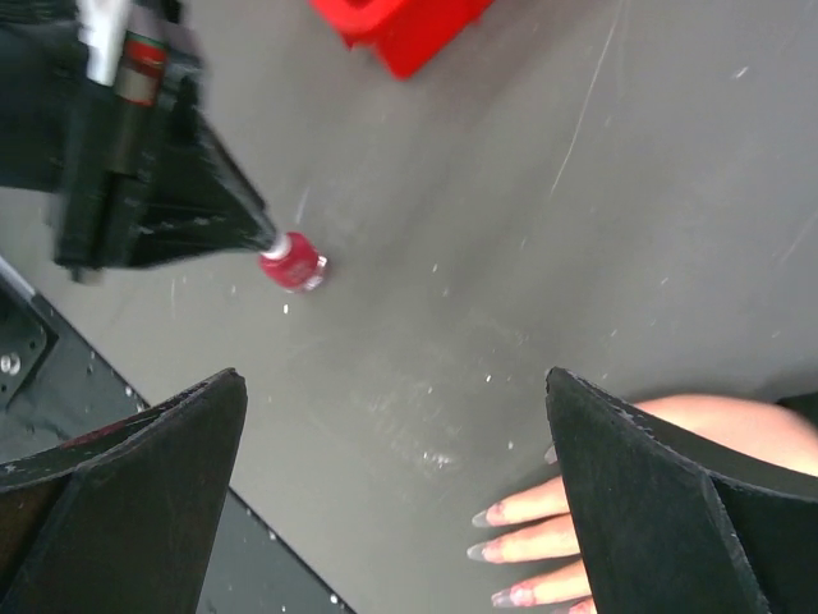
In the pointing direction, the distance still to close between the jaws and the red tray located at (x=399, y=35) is 8.7 inches.
